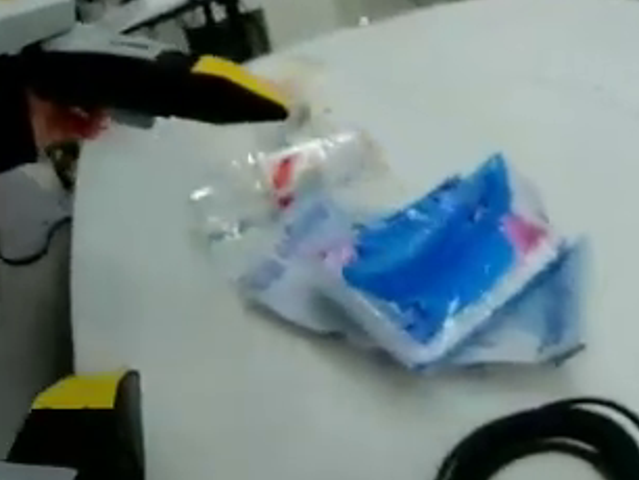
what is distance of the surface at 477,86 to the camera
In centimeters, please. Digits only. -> 48
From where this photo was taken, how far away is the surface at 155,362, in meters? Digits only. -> 0.27
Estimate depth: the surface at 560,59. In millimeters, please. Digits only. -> 514
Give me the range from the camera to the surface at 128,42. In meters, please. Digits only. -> 0.19
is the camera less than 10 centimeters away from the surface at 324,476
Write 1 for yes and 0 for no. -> 0
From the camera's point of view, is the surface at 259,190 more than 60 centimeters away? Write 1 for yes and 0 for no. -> 0
